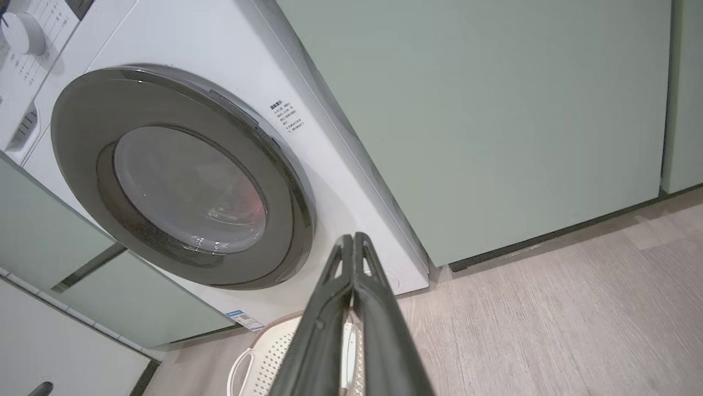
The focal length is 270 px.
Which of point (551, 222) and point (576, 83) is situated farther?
point (551, 222)

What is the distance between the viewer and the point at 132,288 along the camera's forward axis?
2.518ft

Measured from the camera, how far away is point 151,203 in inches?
22.22

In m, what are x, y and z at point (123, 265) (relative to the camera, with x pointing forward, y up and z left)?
(0.694, -0.175, 0.594)

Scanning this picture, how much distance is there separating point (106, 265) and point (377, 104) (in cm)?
83.2

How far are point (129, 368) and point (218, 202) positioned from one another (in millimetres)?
1050

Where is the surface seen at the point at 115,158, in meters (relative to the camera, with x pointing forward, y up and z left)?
(0.479, 0.074, 0.427)

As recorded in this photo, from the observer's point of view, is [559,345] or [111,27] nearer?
[111,27]

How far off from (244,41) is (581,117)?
1.548 feet

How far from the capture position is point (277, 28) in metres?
0.345

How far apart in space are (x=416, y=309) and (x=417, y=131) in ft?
1.404

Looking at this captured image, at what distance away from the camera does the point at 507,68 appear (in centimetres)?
34.0

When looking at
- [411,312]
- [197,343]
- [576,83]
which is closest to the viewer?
[576,83]

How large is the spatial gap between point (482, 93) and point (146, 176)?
60.8 cm

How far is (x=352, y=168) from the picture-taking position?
446 mm

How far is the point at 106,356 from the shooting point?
100.1 centimetres

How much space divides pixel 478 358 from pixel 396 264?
22.2cm

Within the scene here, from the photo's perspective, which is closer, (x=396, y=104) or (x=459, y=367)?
(x=396, y=104)

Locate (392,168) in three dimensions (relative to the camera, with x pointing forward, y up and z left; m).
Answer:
(0.440, 0.050, -0.070)

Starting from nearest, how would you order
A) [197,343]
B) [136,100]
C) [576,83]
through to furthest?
1. [576,83]
2. [136,100]
3. [197,343]

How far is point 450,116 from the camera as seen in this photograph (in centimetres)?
38.3

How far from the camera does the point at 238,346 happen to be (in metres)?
0.909

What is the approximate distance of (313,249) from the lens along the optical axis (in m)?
0.571
